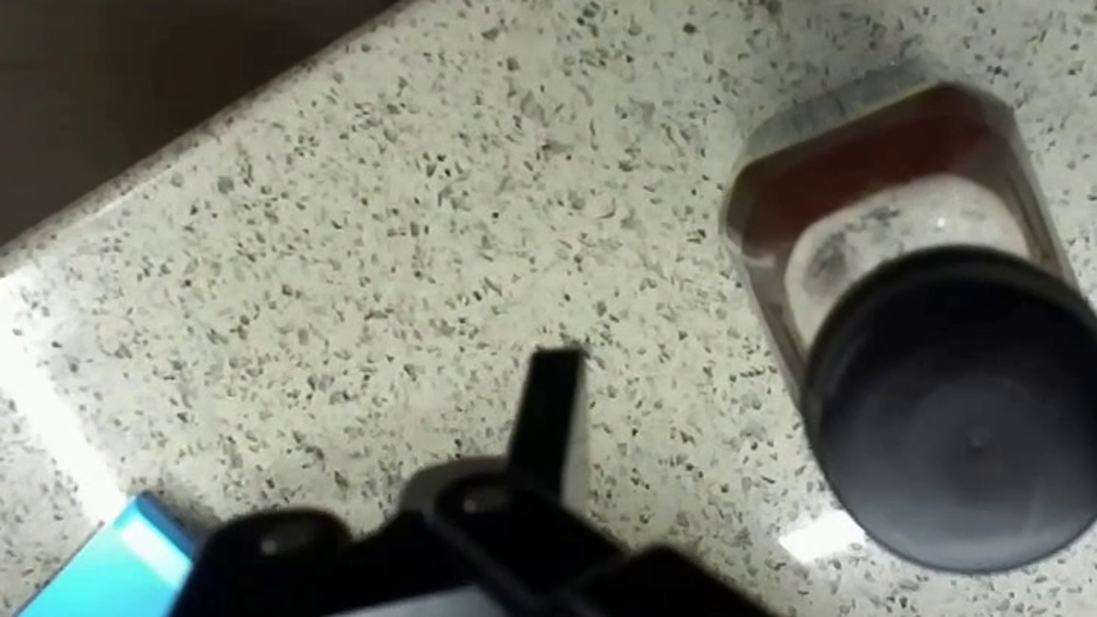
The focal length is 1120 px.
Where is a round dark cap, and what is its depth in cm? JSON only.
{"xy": [966, 415], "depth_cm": 13.7}
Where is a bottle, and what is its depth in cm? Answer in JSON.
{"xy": [946, 357], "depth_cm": 13.7}
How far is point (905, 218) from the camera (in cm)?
19.0
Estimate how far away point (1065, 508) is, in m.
0.138
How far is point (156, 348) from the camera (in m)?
0.377
